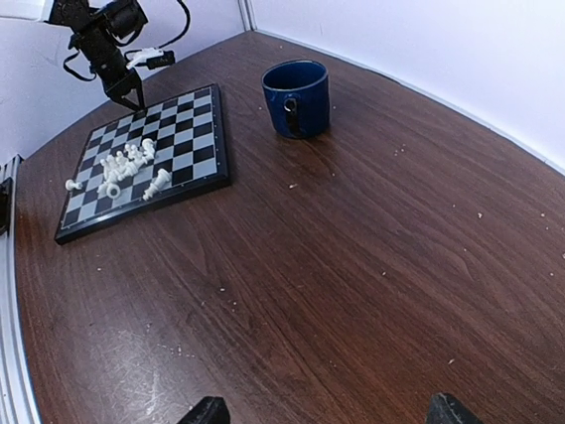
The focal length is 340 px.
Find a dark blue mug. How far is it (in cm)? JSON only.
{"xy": [292, 91], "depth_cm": 38.9}
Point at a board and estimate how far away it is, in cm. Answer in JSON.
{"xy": [184, 124], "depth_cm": 49.3}
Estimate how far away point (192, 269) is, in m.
0.348
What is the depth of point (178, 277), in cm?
34.2
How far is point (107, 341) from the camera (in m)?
0.301
